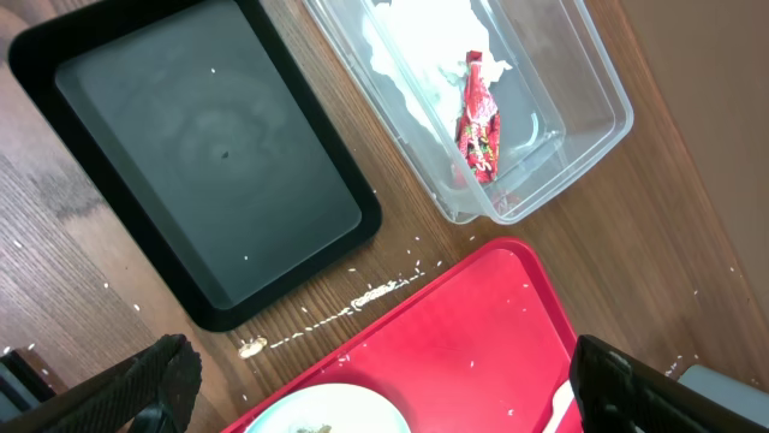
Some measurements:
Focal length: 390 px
To point right at the black tray at 180,107, I need to shift 18.2cm to the left and 0.8cm up.
To point right at the red tray at 463,355, I need to shift 8.7cm to the right and 25.4cm down.
